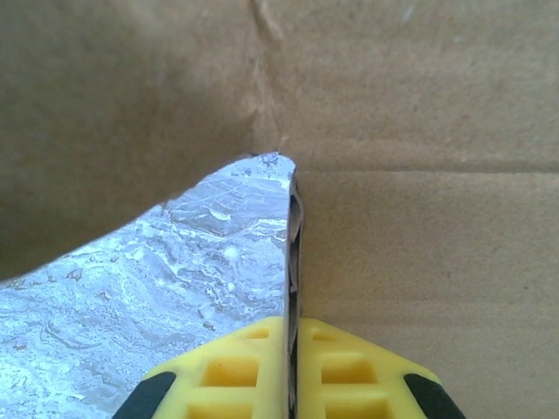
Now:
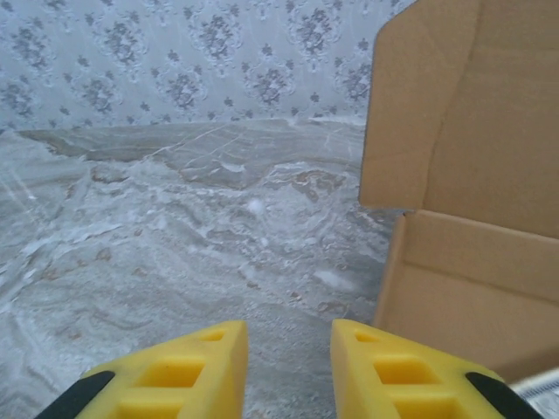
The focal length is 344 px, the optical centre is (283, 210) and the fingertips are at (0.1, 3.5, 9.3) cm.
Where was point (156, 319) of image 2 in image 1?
[105, 343]
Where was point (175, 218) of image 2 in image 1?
[153, 252]
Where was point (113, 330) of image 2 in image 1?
[60, 347]
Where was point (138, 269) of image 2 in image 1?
[103, 293]
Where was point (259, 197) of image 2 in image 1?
[237, 246]
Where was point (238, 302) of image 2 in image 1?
[190, 339]
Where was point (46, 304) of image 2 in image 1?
[4, 311]
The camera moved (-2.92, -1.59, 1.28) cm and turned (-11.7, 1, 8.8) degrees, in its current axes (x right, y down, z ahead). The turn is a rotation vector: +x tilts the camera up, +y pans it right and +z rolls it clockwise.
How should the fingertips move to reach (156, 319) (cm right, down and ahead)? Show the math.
In image 1: (105, 343)
Lens distortion: small
Corrected for the turn = (105, 343) rotated by (11.7, -1, -8.8) degrees = (125, 292)
Parallax in x = 125 - 156 = -31 px
Pixels from centre = 125 - 283 = -158 px
Depth = (focal length * move right - pixels from centre * move ahead) / parallax = (344 * (-2.92) - (-158) * 1.28) / (-31) = (-1004.48 - (-202.24)) / (-31) = -802.24 / (-31) = 25.9 cm
Right of the camera = (x - centre x) * depth / focal length = (156 - 283) * 25.9 / 344 = -9.6 cm
Down from the camera = (y - centre y) * depth / focal length = (319 - 210) * 25.9 / 344 = 8.2 cm
From the fingertips = (right, down, depth) - fingertips = (-9.6, 8.2, 25.9) - (0.1, 3.5, 9.3) = (-9.7, 4.7, 16.6) cm
If I closed now, would that point be between the fingertips? no
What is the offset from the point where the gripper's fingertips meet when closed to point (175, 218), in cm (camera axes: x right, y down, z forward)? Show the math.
In image 1: (153, 252)
Lens distortion: small
Corrected for the turn = (153, 252) rotated by (11.7, -1, -8.8) degrees = (150, 202)
Parallax in x = 150 - 175 = -25 px
Pixels from centre = 150 - 283 = -133 px
Depth = (focal length * move right - pixels from centre * move ahead) / parallax = (344 * (-2.92) - (-133) * 1.28) / (-25) = (-1004.48 - (-170.24)) / (-25) = -834.24 / (-25) = 33.4 cm
Right of the camera = (x - centre x) * depth / focal length = (175 - 283) * 33.4 / 344 = -10.5 cm
Down from the camera = (y - centre y) * depth / focal length = (218 - 210) * 33.4 / 344 = 0.8 cm
From the fingertips = (right, down, depth) - fingertips = (-10.5, 0.8, 33.4) - (0.1, 3.5, 9.3) = (-10.6, -2.7, 24.1) cm
If I closed now, would that point be between the fingertips? no
